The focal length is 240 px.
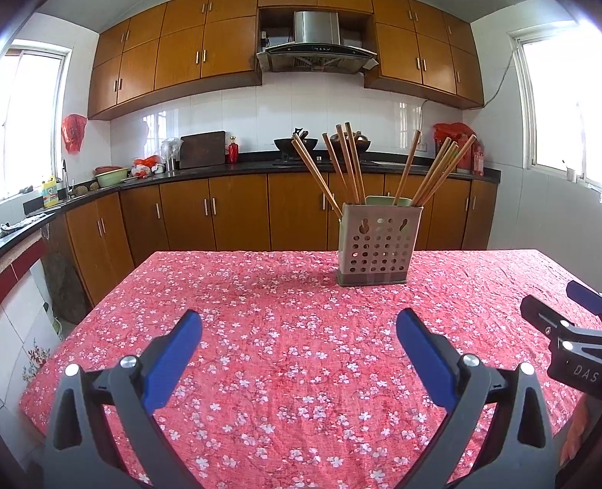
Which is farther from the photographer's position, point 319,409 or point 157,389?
point 319,409

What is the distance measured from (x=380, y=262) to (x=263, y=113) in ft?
5.757

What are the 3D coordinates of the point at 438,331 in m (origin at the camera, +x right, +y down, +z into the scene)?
(0.185, 0.116, 0.262)

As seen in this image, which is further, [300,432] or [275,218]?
[275,218]

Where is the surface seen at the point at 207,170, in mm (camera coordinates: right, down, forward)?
(-594, -471, 1376)

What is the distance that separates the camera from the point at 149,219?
1386mm

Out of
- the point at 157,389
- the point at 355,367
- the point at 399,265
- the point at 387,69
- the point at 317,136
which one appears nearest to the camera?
the point at 157,389

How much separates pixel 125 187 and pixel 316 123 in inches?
60.59

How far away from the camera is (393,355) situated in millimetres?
235

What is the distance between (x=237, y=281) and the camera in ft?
1.294

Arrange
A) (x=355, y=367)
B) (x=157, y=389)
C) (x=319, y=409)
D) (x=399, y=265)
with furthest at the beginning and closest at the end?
1. (x=399, y=265)
2. (x=355, y=367)
3. (x=319, y=409)
4. (x=157, y=389)

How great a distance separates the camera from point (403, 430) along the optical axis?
0.144 metres

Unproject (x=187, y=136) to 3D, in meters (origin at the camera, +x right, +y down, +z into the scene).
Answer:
(-0.940, -0.896, 1.642)

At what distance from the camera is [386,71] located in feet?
4.197

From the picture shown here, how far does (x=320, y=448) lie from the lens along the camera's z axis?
0.455 feet

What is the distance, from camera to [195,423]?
15.1cm

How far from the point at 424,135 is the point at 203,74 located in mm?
1905

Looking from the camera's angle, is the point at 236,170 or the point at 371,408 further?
the point at 236,170

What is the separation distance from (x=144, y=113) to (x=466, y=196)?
2.827 metres

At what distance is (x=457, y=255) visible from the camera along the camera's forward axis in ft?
1.601

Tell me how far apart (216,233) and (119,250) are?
0.771 metres

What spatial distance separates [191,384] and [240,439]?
0.083m

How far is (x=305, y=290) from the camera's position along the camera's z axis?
37.2cm
